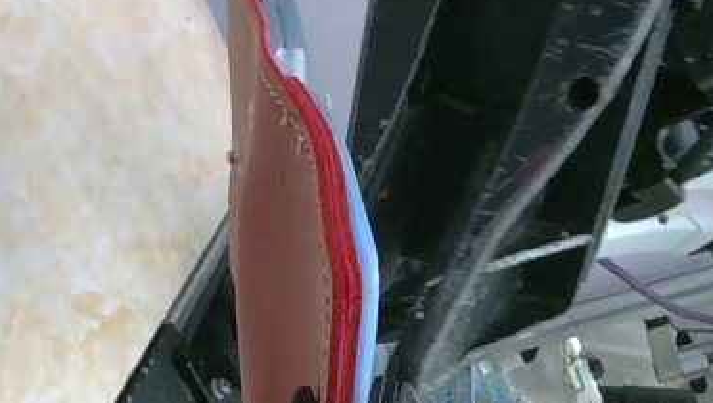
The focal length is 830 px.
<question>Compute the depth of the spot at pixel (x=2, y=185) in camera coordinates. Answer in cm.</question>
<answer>37.5 centimetres</answer>
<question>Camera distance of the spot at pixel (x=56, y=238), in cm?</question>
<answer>39.9 centimetres</answer>
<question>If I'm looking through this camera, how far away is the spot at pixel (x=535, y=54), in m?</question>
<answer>0.205 metres</answer>
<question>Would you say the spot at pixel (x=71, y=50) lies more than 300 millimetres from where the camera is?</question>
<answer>yes</answer>
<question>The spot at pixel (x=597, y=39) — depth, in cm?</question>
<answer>20.0 centimetres</answer>
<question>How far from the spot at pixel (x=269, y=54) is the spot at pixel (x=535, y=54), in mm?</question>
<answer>80 millimetres</answer>
